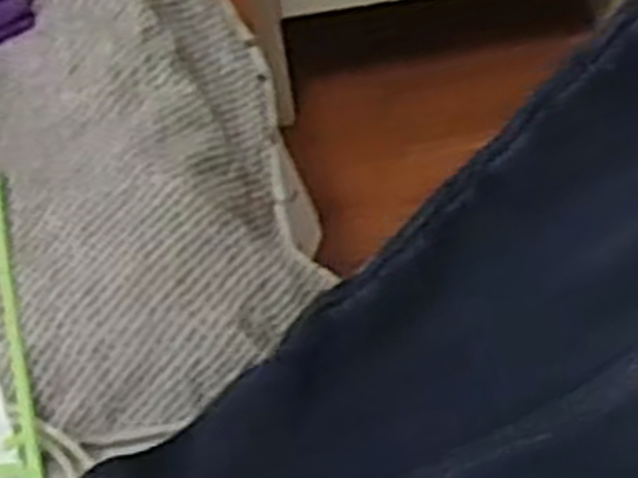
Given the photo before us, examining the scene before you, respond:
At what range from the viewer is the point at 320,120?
68.47 inches

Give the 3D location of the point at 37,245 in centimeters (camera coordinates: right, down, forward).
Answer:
(-19.5, 0.6, 79.5)

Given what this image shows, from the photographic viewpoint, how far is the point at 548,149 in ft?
1.387

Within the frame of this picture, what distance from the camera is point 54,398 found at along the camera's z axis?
75.3 centimetres

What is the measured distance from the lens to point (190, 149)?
85.0 cm

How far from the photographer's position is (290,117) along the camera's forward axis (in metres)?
1.706

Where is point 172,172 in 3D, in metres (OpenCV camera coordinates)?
(-0.106, -0.048, 0.825)

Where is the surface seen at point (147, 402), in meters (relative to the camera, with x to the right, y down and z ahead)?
(-0.116, 0.113, 0.759)

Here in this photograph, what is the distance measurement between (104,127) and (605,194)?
1.781 ft

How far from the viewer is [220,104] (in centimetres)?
99.6

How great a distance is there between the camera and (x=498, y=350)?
16.81 inches

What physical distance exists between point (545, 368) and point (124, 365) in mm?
404

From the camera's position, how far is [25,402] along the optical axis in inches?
29.48

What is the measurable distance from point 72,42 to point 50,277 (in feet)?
0.766

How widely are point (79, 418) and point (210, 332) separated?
0.105 m

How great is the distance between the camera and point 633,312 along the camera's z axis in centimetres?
40.4
